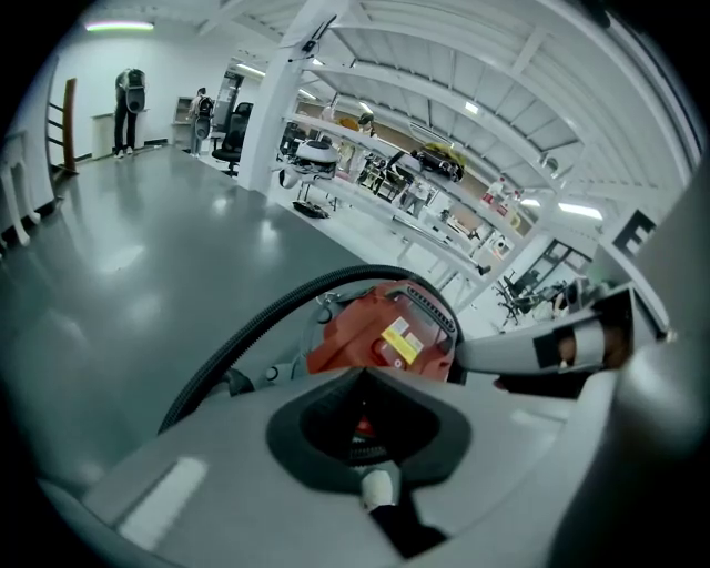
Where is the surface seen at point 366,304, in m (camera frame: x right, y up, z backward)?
(0.011, -0.036, -0.285)

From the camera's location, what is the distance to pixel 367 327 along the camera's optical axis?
0.777ft

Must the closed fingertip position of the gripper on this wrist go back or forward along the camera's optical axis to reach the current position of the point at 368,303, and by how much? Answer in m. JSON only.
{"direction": "forward", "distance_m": 0.177}

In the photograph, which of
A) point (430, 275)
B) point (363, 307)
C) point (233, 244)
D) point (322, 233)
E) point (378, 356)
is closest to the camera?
point (378, 356)

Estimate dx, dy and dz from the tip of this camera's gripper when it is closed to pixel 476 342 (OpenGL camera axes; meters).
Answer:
(0.075, 0.011, 0.007)

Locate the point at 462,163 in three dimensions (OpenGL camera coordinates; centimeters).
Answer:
(58.9, 69.8, -75.8)

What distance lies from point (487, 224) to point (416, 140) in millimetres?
5366

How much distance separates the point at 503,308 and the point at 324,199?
15.062 feet

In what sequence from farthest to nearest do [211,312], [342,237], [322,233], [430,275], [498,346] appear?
[430,275] > [342,237] > [322,233] > [211,312] > [498,346]

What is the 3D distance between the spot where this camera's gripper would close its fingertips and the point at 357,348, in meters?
0.108

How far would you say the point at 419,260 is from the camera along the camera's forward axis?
2.634 metres

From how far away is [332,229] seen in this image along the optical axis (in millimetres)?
1611

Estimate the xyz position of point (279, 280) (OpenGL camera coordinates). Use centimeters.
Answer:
(-38.5, 1.8, -74.9)

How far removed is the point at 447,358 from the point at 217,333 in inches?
26.52

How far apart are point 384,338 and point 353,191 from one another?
1.298 meters

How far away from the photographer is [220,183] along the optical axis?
1.146 m

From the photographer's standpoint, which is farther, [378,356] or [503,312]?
[503,312]

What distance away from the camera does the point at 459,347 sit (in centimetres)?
11.2

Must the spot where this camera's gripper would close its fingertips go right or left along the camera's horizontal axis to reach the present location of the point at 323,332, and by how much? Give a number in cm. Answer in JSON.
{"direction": "left", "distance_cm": 7.3}

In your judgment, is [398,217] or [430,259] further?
[430,259]

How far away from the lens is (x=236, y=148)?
162.6 centimetres

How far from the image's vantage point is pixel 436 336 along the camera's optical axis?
264mm

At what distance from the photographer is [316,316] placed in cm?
31.3

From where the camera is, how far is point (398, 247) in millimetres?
2634

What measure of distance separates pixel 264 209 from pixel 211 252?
629 millimetres

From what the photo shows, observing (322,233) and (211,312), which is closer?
(211,312)

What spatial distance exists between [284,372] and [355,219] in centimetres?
266.9
